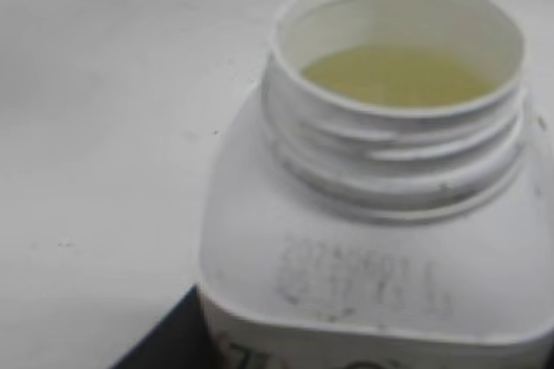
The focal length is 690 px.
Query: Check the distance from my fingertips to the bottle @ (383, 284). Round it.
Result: 0.04 m
